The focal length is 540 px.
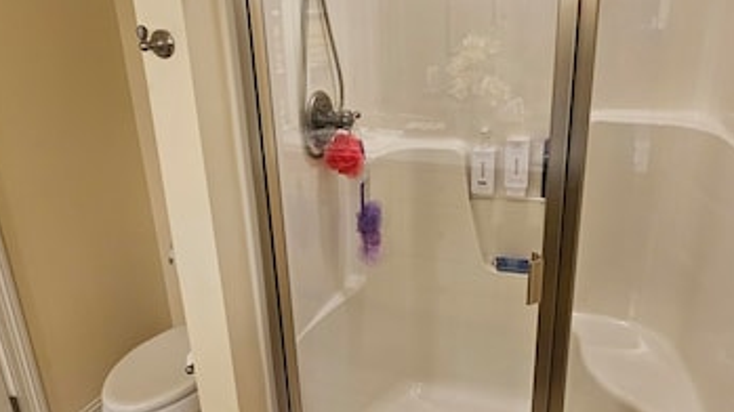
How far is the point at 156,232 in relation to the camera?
224 cm

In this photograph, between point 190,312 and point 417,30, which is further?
point 417,30

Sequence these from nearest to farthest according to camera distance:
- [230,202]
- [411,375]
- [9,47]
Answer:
1. [230,202]
2. [9,47]
3. [411,375]

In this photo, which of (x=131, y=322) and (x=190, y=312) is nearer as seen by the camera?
(x=190, y=312)

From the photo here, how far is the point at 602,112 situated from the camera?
5.78 feet

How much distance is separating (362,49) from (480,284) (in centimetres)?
92

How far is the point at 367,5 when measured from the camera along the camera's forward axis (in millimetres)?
1790

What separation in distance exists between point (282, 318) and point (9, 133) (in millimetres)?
1041

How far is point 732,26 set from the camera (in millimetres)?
1481

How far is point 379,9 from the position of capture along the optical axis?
1.80m

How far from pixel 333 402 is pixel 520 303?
0.70 meters

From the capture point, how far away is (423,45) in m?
1.81

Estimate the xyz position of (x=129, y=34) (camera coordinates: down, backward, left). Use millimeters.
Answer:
(-633, -1981, 871)

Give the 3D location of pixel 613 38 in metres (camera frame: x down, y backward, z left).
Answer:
(-0.54, -1.71, -0.79)

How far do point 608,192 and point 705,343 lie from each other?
541mm

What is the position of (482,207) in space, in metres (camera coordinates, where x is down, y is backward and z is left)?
(0.00, -1.86, -0.40)

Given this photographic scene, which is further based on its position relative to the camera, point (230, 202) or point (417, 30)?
point (417, 30)

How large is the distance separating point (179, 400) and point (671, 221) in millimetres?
1666

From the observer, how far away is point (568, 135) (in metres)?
1.06

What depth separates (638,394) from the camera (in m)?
1.63

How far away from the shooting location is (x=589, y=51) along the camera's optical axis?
99cm

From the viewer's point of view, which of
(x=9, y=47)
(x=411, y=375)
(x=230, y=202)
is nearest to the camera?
(x=230, y=202)

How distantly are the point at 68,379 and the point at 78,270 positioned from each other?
0.39m
